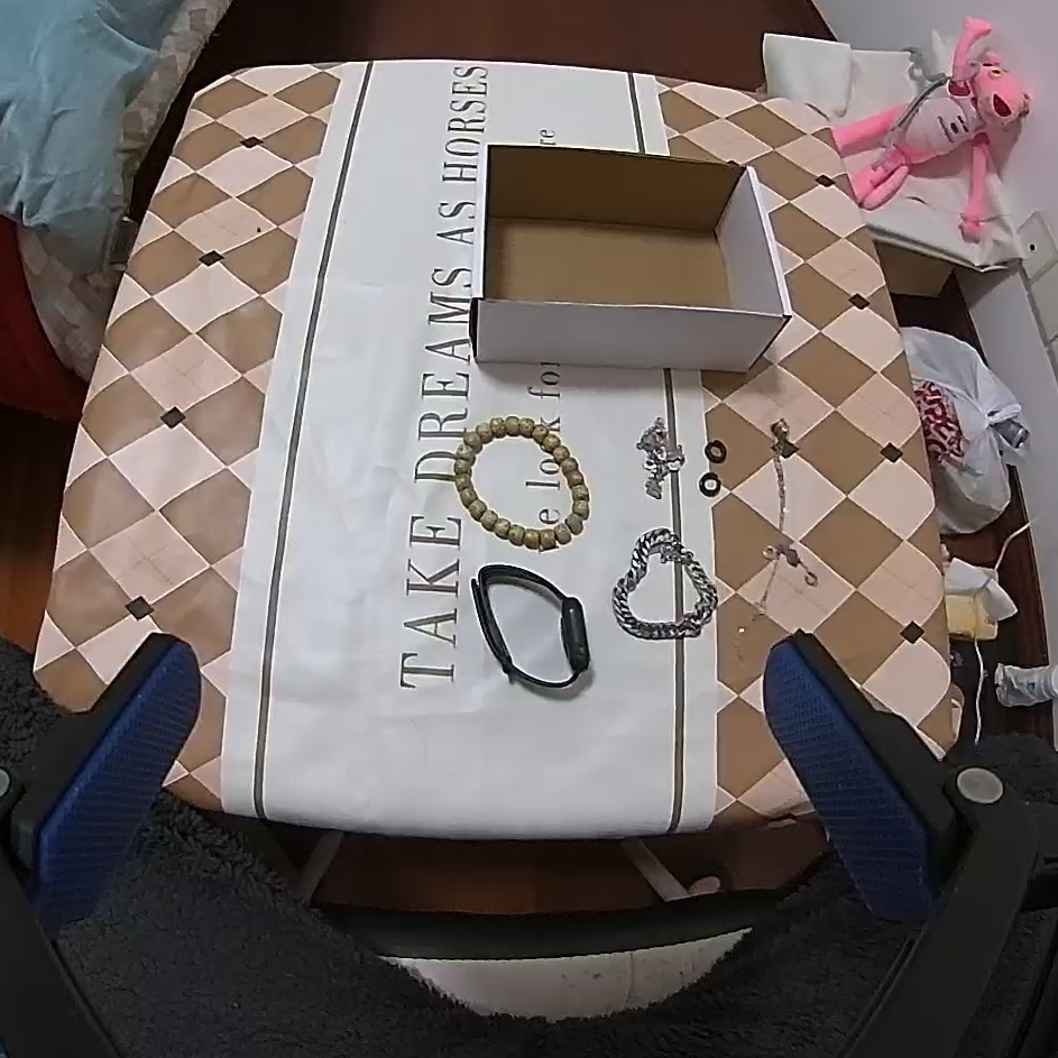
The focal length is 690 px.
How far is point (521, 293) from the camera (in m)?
0.44
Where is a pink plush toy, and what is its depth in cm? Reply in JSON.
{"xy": [974, 103], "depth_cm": 70.4}
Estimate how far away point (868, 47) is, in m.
1.05
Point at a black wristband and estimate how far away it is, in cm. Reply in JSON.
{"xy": [575, 640], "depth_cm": 35.7}
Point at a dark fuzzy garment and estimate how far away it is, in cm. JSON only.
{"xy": [245, 1010], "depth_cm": 22.2}
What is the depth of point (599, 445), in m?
0.41
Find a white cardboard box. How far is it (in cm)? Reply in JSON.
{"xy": [637, 260], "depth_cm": 45.5}
